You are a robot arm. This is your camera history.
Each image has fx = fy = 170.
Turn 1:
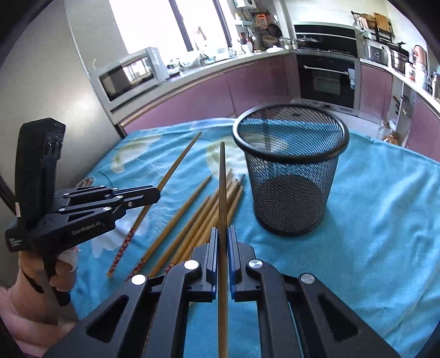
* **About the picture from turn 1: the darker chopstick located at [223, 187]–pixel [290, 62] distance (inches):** 91.1
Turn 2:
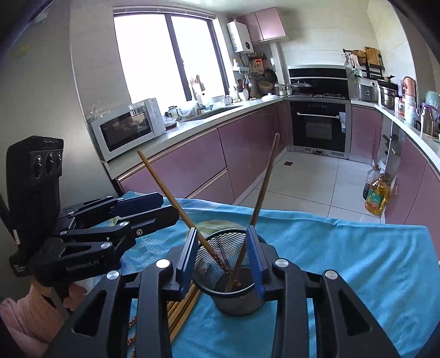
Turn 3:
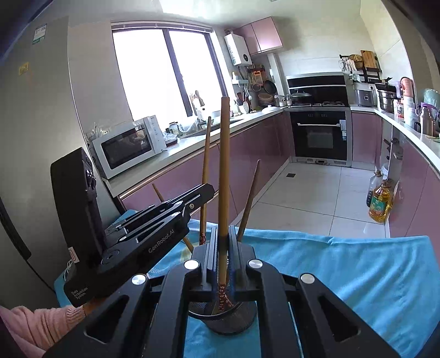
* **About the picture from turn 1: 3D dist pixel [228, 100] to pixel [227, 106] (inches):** 1.8
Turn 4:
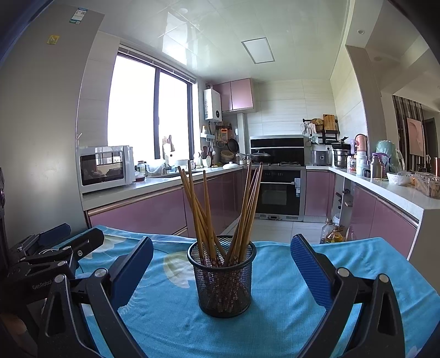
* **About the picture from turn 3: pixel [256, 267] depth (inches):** 3.0
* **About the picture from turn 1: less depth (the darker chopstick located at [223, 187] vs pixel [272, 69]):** darker chopstick located at [223, 187]
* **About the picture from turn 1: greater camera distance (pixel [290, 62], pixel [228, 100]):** pixel [290, 62]
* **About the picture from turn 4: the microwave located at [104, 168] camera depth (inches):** 32.0
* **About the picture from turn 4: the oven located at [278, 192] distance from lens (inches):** 90.4
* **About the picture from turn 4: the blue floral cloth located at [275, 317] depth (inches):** 7.0
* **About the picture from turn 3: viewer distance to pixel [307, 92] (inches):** 73.9
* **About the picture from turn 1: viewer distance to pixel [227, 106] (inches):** 40.5
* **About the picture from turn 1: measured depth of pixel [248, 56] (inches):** 39.0
